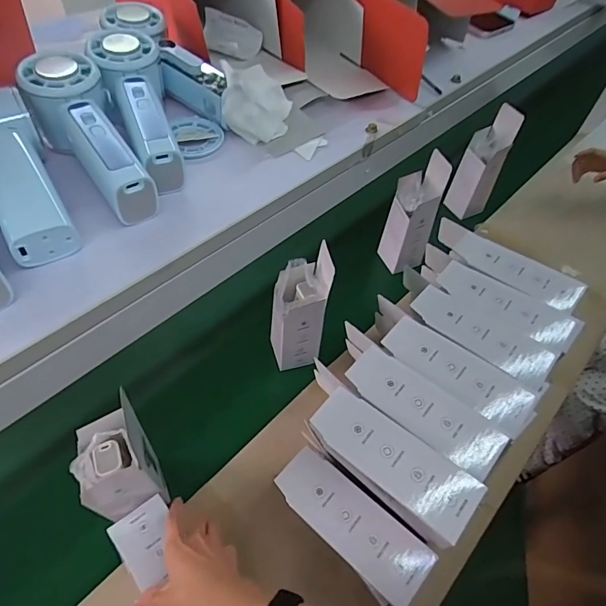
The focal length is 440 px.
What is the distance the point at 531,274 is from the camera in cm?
66.2

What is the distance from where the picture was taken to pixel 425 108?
1.509 ft

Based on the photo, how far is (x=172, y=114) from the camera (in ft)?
1.324

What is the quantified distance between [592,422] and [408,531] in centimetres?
90.9

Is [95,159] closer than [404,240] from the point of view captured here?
Yes

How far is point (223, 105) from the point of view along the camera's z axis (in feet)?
1.233

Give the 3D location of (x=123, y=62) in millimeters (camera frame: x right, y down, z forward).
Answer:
(-146, -195, 354)

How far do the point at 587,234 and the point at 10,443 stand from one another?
1321 mm

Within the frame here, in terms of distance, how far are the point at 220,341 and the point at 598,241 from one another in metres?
0.914

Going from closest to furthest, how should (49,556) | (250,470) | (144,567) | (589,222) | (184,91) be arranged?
(184,91), (144,567), (250,470), (49,556), (589,222)

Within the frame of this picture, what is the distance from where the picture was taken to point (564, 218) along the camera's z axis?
106.6 centimetres

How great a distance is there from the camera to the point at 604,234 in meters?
1.028

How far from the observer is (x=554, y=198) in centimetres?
108.5

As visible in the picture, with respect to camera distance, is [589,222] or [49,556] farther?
[589,222]

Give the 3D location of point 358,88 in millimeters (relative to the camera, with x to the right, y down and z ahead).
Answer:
(58, -223, 454)

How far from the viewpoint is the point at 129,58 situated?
0.357m

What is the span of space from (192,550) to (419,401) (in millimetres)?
303

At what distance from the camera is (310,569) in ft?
1.935

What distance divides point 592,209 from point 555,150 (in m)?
0.398

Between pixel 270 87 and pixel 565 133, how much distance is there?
1237 millimetres

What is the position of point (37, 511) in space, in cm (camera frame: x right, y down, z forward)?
(-50.8, 39.9, 83.4)

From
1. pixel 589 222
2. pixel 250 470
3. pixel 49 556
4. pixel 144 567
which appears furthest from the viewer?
pixel 589 222

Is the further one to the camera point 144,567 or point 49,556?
point 49,556
